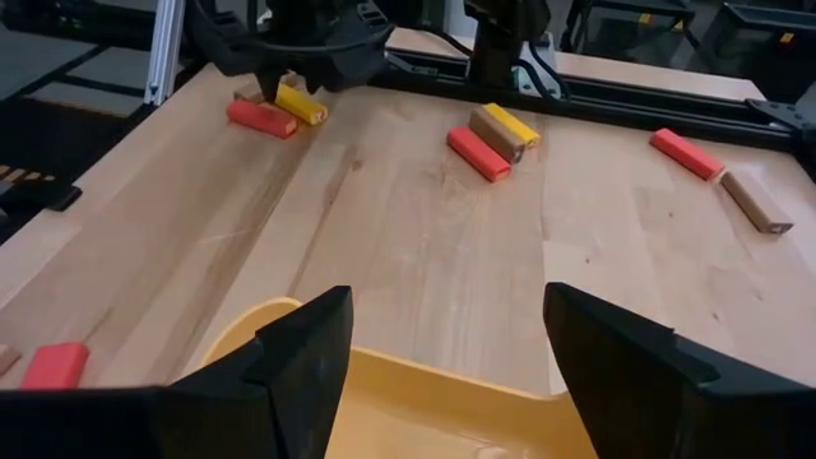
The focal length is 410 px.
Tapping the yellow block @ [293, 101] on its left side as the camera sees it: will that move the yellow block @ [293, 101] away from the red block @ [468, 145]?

no

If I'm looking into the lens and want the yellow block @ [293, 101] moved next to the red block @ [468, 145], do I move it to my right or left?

left

